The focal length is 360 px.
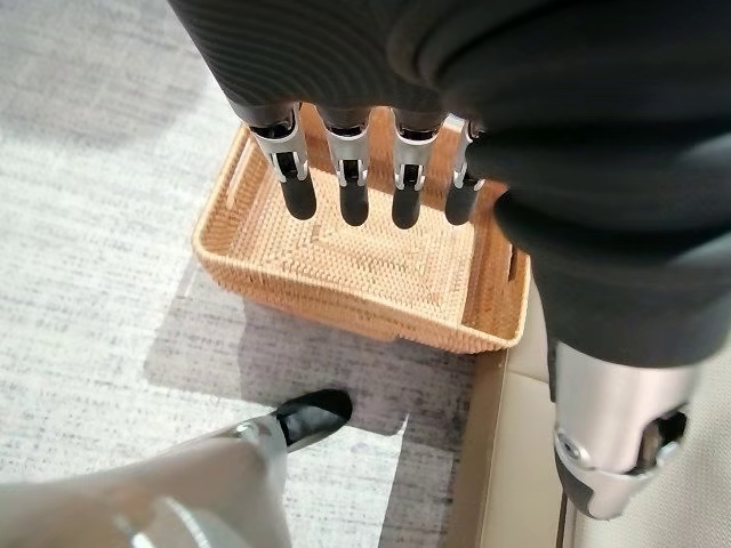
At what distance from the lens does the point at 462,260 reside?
56.1 cm

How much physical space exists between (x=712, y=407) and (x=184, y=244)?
2.171 ft

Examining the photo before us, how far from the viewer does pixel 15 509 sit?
167 mm

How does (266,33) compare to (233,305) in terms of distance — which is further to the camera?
(233,305)

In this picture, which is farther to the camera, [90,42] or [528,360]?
[90,42]

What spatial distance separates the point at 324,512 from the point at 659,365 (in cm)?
56.2

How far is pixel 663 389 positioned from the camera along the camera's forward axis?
0.205ft

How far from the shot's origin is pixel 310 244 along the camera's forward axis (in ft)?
1.63

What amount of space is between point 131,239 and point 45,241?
0.363 feet

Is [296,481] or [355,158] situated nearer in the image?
[355,158]

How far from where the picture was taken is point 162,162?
0.58 metres

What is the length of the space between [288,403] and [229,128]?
0.47 meters

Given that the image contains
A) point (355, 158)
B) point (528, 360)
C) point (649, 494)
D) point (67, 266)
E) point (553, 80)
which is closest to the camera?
point (553, 80)

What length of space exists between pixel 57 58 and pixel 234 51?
78.3 centimetres

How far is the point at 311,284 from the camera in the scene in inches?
14.38

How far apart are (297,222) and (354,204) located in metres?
0.34

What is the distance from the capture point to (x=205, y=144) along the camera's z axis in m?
0.60

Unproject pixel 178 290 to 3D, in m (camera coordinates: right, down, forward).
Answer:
(-0.293, -0.006, 0.541)

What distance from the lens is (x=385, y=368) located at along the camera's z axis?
1.937ft

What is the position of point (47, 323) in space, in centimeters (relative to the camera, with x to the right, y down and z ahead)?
(-44.5, 4.0, 49.1)

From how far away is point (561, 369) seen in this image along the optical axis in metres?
0.07

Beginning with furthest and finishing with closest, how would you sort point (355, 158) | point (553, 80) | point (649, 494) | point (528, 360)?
point (528, 360) > point (649, 494) > point (355, 158) > point (553, 80)

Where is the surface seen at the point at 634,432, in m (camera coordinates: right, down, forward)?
(0.050, 0.026, 0.069)
